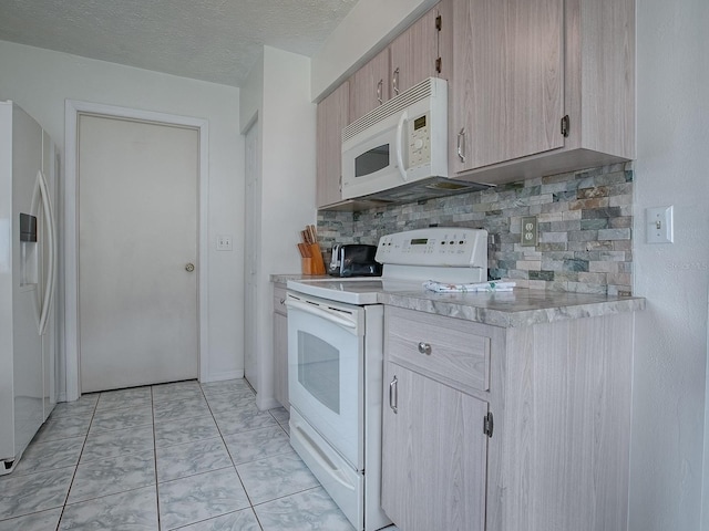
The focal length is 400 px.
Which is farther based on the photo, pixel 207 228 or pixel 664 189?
pixel 207 228

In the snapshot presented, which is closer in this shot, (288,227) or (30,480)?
(30,480)

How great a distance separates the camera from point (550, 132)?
115 cm

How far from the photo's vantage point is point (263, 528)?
1.43m

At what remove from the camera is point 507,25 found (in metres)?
1.26

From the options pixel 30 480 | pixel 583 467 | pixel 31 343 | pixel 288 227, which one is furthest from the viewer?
pixel 288 227

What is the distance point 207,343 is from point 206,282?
1.55 feet

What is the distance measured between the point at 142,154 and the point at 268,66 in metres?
1.16

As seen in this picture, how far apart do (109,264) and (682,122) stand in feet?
10.5

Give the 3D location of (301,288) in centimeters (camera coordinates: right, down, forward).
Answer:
(-25, 11, 186)

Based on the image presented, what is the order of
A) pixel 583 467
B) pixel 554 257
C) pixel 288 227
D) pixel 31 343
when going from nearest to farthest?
pixel 583 467, pixel 554 257, pixel 31 343, pixel 288 227

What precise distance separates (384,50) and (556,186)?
1.11 metres

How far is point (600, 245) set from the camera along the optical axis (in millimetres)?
1288

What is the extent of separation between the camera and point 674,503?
1117mm

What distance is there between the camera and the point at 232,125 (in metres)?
3.15

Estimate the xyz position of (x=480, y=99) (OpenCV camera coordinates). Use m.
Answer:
(0.44, -0.58, 1.38)

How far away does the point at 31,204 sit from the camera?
2020mm

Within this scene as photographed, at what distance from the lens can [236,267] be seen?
3176mm

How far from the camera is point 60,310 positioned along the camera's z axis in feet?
8.70

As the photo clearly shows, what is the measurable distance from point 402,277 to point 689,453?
1246 mm

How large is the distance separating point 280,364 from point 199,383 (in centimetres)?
103

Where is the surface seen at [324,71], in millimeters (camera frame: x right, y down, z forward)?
(-192, -1223, 2494)

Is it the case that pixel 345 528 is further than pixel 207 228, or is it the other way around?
pixel 207 228
